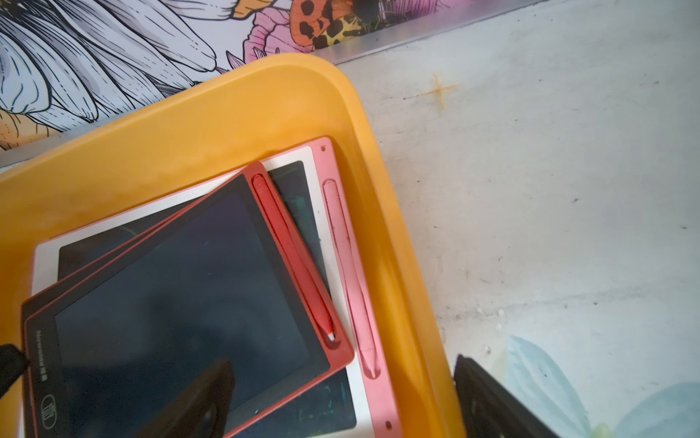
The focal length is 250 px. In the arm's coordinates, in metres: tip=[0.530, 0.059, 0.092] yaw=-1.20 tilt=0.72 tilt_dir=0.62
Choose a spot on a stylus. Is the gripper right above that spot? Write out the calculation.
Stylus: pixel (341, 234)
Spot straight below the gripper: (365, 339)
Gap right in the picture ≈ -0.016 m
Gap up in the picture ≈ 0.063 m
Picture right, in the arm's axes = (cos(yaw), sin(yaw)) = (cos(-1.20), sin(-1.20)) = (0.362, -0.932)
Picture up, in the arm's axes = (-sin(yaw), cos(yaw)) = (0.932, 0.362)
Move = gap right × picture right + gap up × picture up = -0.016 × (0.362, -0.932) + 0.063 × (0.932, 0.362) = (0.053, 0.038) m
New position = tip + move = (0.530, 0.059) + (0.053, 0.038) = (0.583, 0.097) m
Length of the move = √(0.053² + 0.038²) = 0.065 m
Lined up (within 0.02 m)? 0.065 ≥ 0.02, so no
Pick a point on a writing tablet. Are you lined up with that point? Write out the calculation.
Writing tablet: pixel (168, 307)
Spot straight below the gripper: (365, 339)
Gap right in the picture ≈ -0.149 m
Gap up in the picture ≈ 0.015 m
Picture right, in the arm's axes = (cos(yaw), sin(yaw)) = (cos(-1.20), sin(-1.20)) = (0.362, -0.932)
Picture up, in the arm's axes = (-sin(yaw), cos(yaw)) = (0.932, 0.362)
Move = gap right × picture right + gap up × picture up = -0.149 × (0.362, -0.932) + 0.015 × (0.932, 0.362) = (-0.040, 0.144) m
New position = tip + move = (0.530, 0.059) + (-0.040, 0.144) = (0.490, 0.203) m
Length of the move = √((-0.040)² + 0.144²) = 0.149 m
Lined up (within 0.02 m)? 0.149 ≥ 0.02, so no
